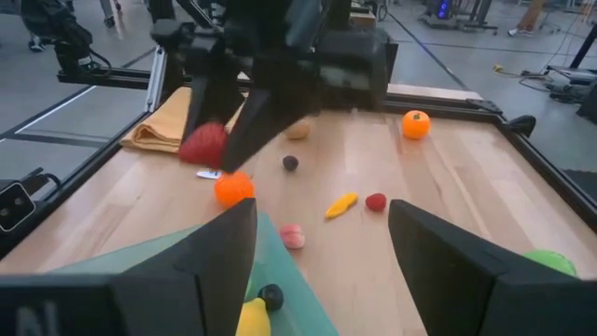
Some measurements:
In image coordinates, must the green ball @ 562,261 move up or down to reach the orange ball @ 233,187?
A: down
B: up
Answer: B: up
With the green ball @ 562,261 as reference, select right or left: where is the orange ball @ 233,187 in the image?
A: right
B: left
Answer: B: left
